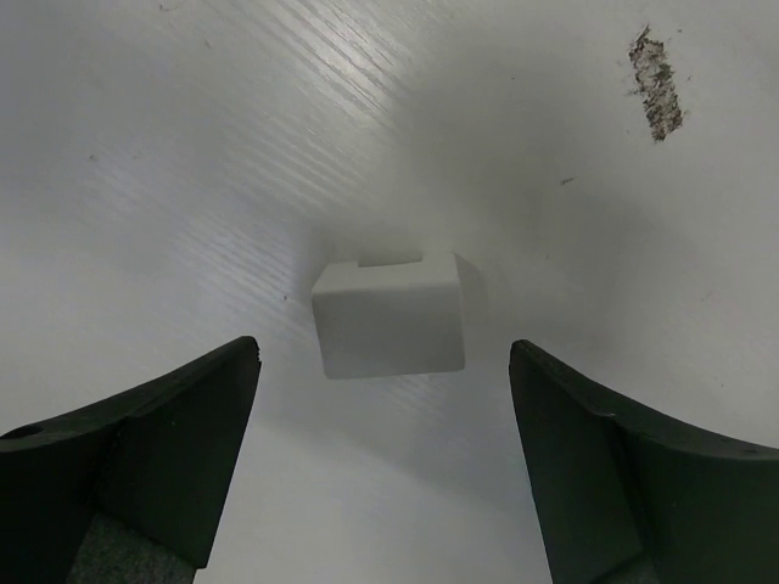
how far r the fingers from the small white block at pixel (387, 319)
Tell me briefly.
1.1 cm.
